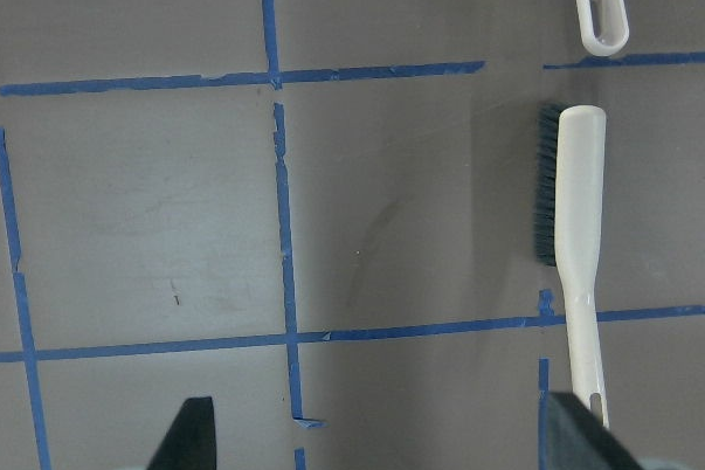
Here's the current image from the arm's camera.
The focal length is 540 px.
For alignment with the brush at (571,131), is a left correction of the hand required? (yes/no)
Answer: no
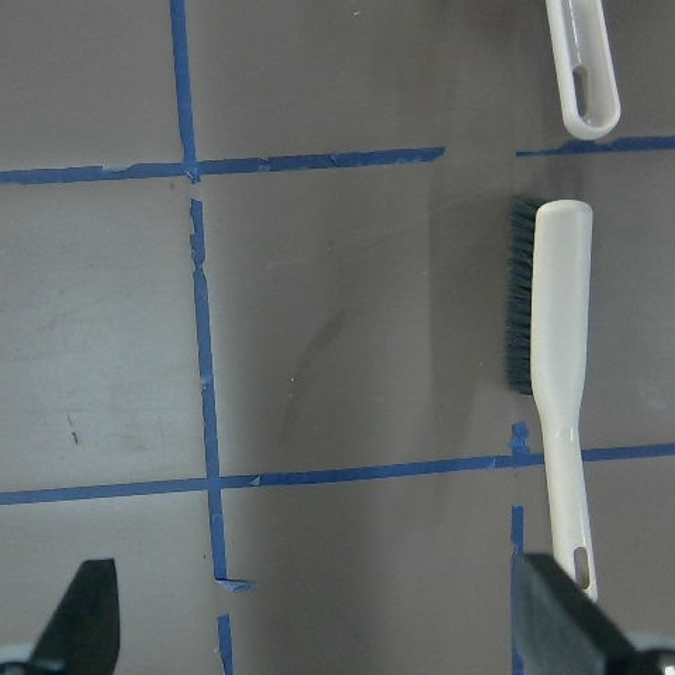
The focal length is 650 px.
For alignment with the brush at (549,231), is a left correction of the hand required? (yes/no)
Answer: no
